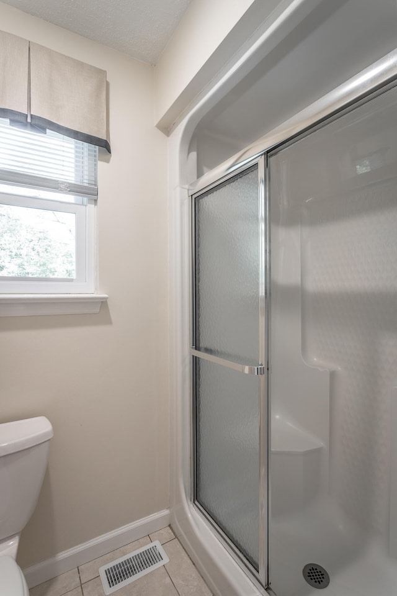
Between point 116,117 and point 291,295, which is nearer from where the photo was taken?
point 116,117

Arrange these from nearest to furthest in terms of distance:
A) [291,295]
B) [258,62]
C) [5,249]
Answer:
1. [258,62]
2. [5,249]
3. [291,295]

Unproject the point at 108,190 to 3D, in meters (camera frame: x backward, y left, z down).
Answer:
(-1.45, 0.43, -0.52)

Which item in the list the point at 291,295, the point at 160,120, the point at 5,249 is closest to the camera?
the point at 5,249

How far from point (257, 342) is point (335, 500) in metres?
1.08

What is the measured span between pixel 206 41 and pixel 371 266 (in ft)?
3.89

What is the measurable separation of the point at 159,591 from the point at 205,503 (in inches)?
14.2

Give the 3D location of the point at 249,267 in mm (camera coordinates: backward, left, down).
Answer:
(-1142, -193, -116)

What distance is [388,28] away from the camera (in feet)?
3.72

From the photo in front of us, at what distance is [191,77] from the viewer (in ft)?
4.07

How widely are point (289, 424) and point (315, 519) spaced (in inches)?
18.1

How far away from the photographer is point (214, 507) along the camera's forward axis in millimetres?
1388

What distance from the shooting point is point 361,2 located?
1.03 metres

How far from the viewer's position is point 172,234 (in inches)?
61.4

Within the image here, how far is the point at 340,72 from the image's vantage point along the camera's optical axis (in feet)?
4.48

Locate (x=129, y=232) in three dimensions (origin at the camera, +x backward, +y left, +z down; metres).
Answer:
(-1.51, 0.34, -0.33)

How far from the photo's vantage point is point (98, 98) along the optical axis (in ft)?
4.56

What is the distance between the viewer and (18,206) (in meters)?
1.32

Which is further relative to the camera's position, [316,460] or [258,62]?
[316,460]

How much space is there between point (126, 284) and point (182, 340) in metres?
0.39

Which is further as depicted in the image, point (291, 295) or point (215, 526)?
point (291, 295)

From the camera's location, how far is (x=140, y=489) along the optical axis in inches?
61.2

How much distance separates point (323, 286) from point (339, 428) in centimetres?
75
